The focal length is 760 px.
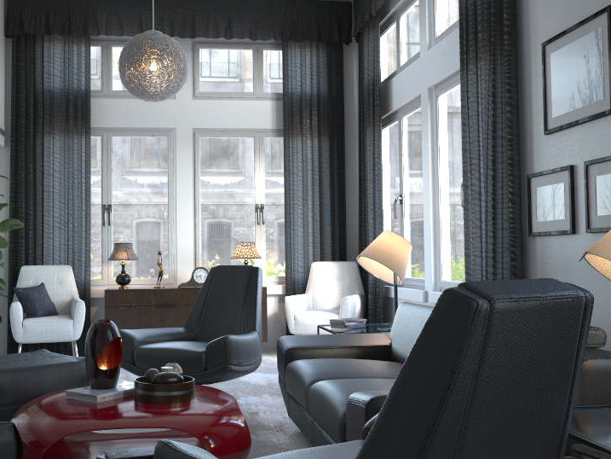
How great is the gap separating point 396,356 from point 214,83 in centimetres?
405

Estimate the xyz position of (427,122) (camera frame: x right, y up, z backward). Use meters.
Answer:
(0.89, 0.78, -5.58)

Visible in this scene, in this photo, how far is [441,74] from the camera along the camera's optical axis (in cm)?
530

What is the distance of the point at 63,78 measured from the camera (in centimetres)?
667

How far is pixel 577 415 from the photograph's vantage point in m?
2.20

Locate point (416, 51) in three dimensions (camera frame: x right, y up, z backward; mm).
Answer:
(866, 1395, -5990)

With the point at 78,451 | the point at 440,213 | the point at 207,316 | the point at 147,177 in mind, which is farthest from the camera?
the point at 147,177

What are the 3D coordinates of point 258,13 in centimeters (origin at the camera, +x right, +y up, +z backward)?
(-44, 201, -702)

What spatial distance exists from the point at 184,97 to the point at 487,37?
3457 mm

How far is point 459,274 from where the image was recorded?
5174mm

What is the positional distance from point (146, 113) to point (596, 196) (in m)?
4.57

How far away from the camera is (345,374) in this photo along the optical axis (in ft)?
11.0

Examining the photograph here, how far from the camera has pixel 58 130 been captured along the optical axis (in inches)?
262

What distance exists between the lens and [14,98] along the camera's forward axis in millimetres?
6617

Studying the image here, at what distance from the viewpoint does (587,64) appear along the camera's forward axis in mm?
3499

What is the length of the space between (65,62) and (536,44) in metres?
4.36

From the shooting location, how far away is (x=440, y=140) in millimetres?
5465

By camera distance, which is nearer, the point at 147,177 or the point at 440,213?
the point at 440,213

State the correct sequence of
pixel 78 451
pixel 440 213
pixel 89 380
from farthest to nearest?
pixel 440 213, pixel 78 451, pixel 89 380

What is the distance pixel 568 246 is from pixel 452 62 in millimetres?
1871

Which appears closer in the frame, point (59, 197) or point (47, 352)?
point (47, 352)

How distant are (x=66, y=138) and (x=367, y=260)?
3318 millimetres

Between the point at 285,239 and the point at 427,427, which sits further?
the point at 285,239
